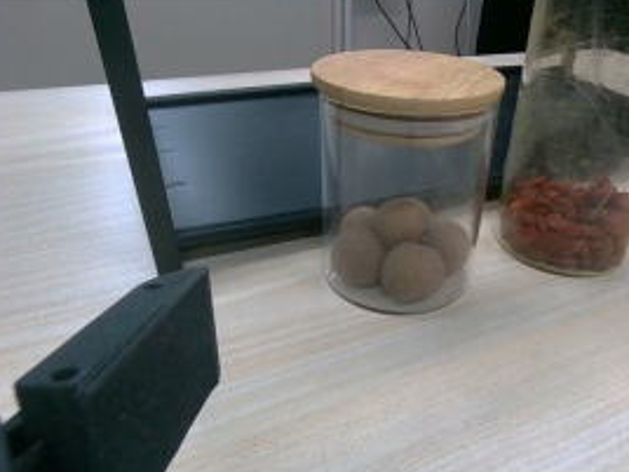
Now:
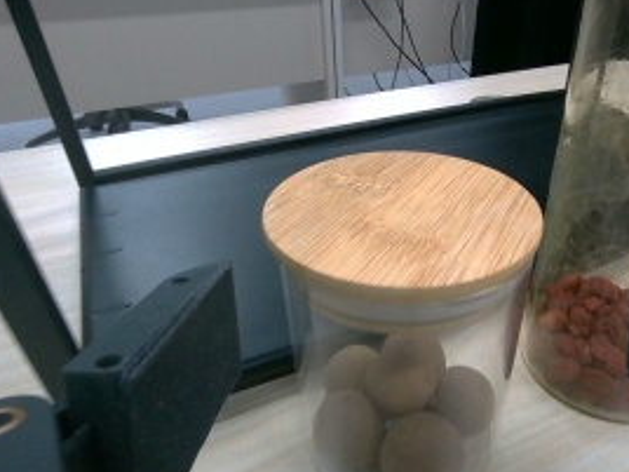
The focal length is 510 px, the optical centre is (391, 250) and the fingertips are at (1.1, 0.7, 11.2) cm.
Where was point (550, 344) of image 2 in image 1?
[516, 220]
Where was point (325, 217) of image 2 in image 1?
[355, 72]
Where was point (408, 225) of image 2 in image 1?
[412, 77]
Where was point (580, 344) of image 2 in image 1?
[540, 218]
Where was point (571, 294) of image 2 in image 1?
[537, 189]
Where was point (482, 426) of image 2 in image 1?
[459, 258]
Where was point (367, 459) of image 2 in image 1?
[372, 274]
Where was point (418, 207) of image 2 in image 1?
[419, 72]
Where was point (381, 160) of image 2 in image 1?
[393, 53]
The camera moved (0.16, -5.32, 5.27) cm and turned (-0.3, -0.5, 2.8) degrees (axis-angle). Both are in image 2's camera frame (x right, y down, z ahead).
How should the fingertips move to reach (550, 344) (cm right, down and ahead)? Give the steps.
Same point in image 1: (516, 220)
Lens distortion: small
Corrected for the turn = (516, 220) rotated by (0.3, 0.5, -2.8) degrees = (519, 211)
Disparity in y = 211 − 344 = -133 px
Pixels from centre = 211 − 250 = -39 px
Depth = (focal length × move down − pixels from centre × move ahead) ÷ disparity = (510 × (-5.32) − (-39) × 5.27) ÷ (-133) = (-2713.2 − (-205.53)) ÷ (-133) = -2507.67 ÷ (-133) = 18.9 cm
Right of the camera = (x − centre x) × depth ÷ focal length = (550 − 391) × 18.9 ÷ 510 = 5.9 cm
Down from the camera = (y − centre y) × depth ÷ focal length = (344 − 250) × 18.9 ÷ 510 = 3.5 cm
Offset = (right, down, depth) − fingertips = (5.9, 3.5, 18.9) − (1.1, 0.7, 11.2) = (4.8, 2.8, 7.7) cm
If I closed now, would that point be between the fingertips? no
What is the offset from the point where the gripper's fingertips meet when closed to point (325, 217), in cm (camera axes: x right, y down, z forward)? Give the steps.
Same point in image 1: (355, 72)
Lens distortion: small
Corrected for the turn = (355, 72) rotated by (0.3, 0.5, -2.8) degrees = (351, 71)
Disparity in y = 71 − 217 = -146 px
Pixels from centre = 71 − 250 = -179 px
Depth = (focal length × move down − pixels from centre × move ahead) ÷ disparity = (510 × (-5.32) − (-179) × 5.27) ÷ (-146) = (-2713.2 − (-943.33)) ÷ (-146) = -1769.87 ÷ (-146) = 12.1 cm
Right of the camera = (x − centre x) × depth ÷ focal length = (325 − 391) × 12.1 ÷ 510 = -1.6 cm
Down from the camera = (y − centre y) × depth ÷ focal length = (217 − 250) × 12.1 ÷ 510 = -0.8 cm
Offset = (right, down, depth) − fingertips = (-1.6, -0.8, 12.1) − (1.1, 0.7, 11.2) = (-2.7, -1.5, 0.9) cm
If I closed now, would that point be between the fingertips? maybe
